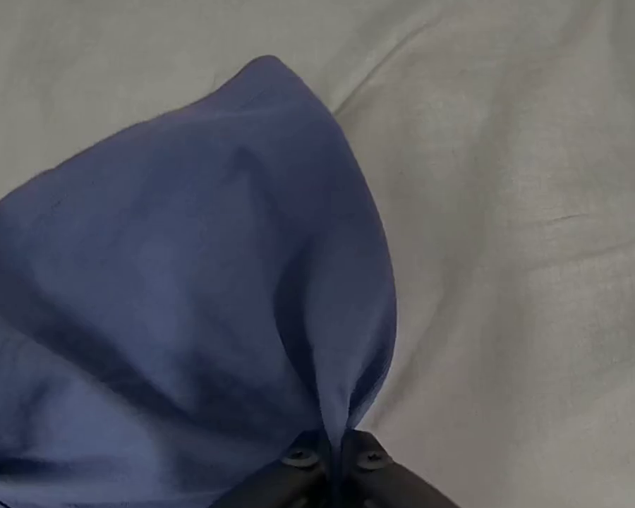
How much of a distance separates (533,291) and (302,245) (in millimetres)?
80

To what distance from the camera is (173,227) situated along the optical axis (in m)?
0.13

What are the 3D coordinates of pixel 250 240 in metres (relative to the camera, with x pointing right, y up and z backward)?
(-0.022, 0.004, -0.130)

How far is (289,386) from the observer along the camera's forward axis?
12.0cm

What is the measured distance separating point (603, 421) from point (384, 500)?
9.2 cm

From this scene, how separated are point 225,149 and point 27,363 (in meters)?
0.11

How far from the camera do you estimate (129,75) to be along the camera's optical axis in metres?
0.16

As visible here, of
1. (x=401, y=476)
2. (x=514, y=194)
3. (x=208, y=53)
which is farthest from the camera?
(x=208, y=53)

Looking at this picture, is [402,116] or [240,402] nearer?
[240,402]

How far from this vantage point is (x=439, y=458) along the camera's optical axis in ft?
0.35

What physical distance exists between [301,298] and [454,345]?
1.96 inches

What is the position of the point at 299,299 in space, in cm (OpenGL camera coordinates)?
(-0.6, -1.4, -12.4)

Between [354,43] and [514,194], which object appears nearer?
[514,194]

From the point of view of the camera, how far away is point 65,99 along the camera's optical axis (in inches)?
6.10

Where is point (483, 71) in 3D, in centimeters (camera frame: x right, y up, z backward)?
(7.6, 8.4, -16.2)

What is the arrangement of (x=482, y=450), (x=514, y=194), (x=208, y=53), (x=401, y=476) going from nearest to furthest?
1. (x=401, y=476)
2. (x=482, y=450)
3. (x=514, y=194)
4. (x=208, y=53)

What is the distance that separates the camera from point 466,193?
0.447 ft

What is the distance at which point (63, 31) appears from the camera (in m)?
0.18

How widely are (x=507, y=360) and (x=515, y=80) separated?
0.13m

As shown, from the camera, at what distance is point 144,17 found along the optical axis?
0.18m

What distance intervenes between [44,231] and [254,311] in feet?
0.28

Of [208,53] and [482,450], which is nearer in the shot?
[482,450]

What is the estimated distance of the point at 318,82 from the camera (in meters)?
0.16
